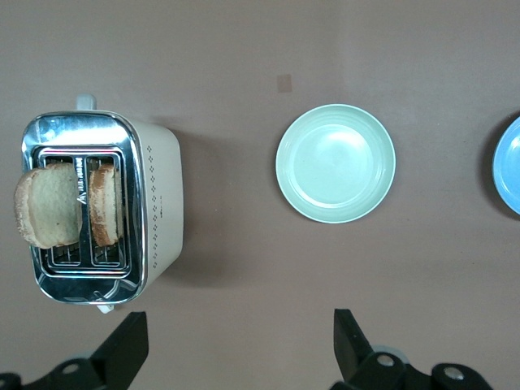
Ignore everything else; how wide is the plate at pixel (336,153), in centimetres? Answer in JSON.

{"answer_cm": 20}

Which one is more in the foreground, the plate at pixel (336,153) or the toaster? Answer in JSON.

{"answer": "toaster"}

